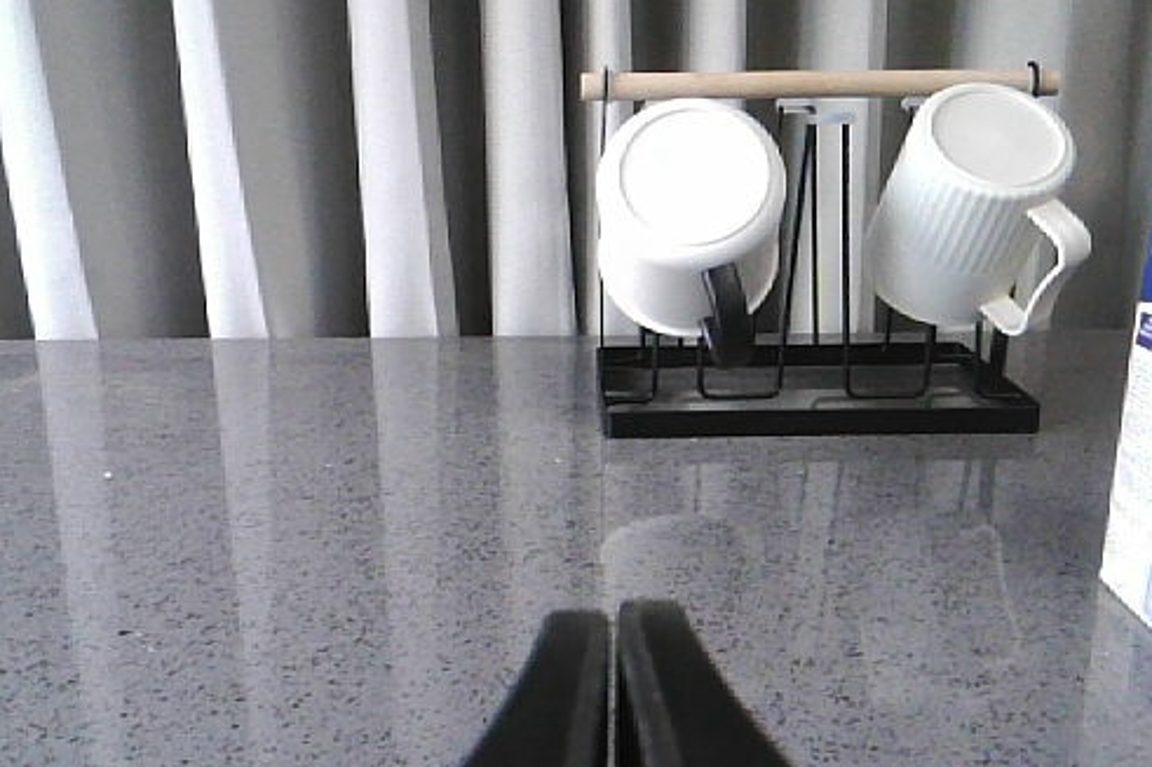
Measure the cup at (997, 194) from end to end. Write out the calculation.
Physical size ~ 11.4 cm
Edge pixels: (942, 324), (1037, 102)
Size in pixels = sqrt((1037 - 942)**2 + (324 - 102)**2) = 241 px
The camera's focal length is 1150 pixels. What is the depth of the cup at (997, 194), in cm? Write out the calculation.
Depth = focal length * physical size / size in pixels = 1150 * 11.4 / 241 = 54.4 cm
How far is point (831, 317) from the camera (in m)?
0.726
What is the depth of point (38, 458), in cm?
54.8
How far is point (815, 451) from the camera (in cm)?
55.8
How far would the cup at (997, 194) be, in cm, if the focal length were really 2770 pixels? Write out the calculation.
Depth = focal length * physical size / size in pixels = 2770 * 11.4 / 241 = 131.0 cm
